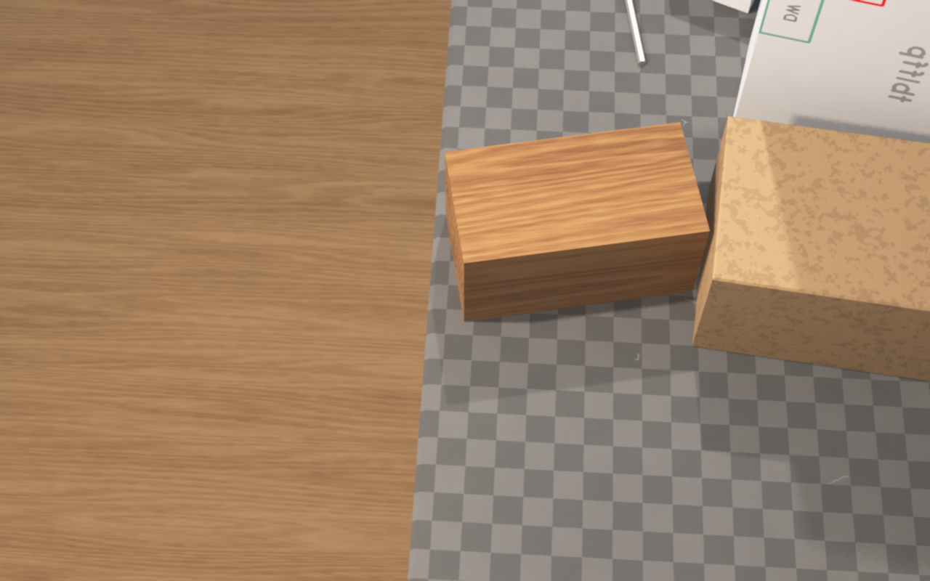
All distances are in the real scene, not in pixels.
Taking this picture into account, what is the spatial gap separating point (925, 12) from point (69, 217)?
4.337 ft

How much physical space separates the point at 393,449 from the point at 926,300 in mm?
1058

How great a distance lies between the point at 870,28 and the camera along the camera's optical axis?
1.808ft

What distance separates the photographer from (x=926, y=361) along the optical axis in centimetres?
56.8

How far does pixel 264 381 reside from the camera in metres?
1.590

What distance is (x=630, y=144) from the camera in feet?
1.904

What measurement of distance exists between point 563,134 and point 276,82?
1.196 meters

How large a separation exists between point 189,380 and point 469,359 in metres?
1.051

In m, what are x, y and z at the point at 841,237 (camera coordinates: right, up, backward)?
(0.144, 0.020, -0.549)

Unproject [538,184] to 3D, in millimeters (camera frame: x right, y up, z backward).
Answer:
(29, 42, -571)

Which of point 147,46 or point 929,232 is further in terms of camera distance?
point 147,46

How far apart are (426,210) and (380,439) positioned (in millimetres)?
296

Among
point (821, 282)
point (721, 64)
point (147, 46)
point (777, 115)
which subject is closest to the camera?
point (821, 282)

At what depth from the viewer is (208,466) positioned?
5.056 ft

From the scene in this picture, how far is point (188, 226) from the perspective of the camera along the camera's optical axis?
1688mm

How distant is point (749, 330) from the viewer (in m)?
0.571

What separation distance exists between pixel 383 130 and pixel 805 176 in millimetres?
1223

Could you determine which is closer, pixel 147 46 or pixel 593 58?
pixel 593 58

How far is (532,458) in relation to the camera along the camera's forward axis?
1.859 feet

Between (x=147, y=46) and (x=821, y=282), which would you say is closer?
(x=821, y=282)

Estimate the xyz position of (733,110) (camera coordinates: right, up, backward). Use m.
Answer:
(0.121, 0.081, -0.648)

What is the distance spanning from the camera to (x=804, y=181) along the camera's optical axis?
22.12 inches

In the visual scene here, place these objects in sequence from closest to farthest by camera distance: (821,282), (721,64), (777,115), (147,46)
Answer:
(821,282) < (777,115) < (721,64) < (147,46)
